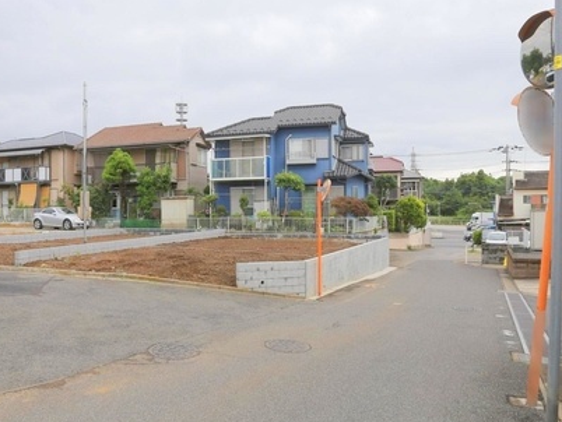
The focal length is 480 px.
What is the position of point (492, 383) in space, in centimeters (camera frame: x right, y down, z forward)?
(223, 183, 528)

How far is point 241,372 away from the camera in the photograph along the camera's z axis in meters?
5.19

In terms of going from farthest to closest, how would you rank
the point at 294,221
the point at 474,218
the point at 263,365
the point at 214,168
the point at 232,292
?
the point at 474,218, the point at 214,168, the point at 294,221, the point at 232,292, the point at 263,365

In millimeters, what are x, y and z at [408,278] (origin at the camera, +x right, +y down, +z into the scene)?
(3990, 2143, 15554)

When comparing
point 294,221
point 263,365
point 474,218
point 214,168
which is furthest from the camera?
point 474,218

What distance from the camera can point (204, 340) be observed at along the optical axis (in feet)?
21.3

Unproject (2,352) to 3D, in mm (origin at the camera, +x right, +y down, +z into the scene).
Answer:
(-3180, 1618, 5305)

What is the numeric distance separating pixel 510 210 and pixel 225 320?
43759 millimetres

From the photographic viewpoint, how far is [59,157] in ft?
112

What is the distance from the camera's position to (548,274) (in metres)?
4.61

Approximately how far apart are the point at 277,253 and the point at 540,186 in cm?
2779

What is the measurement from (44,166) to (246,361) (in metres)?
33.7

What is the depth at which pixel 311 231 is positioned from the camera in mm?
24853

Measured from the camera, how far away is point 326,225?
2554cm

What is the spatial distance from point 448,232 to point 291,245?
1411 inches

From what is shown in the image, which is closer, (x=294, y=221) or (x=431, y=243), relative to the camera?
(x=294, y=221)

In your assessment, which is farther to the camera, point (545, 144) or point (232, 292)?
point (232, 292)

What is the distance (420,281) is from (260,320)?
324 inches

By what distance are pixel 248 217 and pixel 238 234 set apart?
2.13m

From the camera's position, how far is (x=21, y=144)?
119 feet

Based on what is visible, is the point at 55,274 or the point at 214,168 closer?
the point at 55,274

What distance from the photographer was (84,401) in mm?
4176

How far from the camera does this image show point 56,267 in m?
12.3
